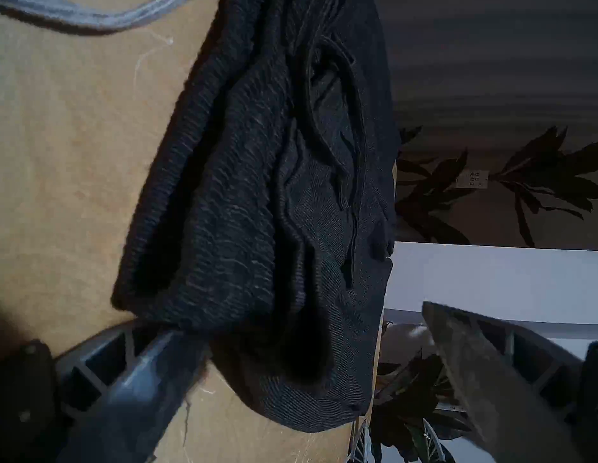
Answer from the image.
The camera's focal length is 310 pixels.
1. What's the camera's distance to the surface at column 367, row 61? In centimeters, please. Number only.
30
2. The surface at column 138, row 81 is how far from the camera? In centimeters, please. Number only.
9
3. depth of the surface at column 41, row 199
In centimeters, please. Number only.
7
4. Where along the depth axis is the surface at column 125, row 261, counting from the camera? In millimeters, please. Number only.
90
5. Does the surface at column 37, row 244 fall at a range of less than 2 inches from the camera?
no
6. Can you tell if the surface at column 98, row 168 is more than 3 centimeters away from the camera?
yes
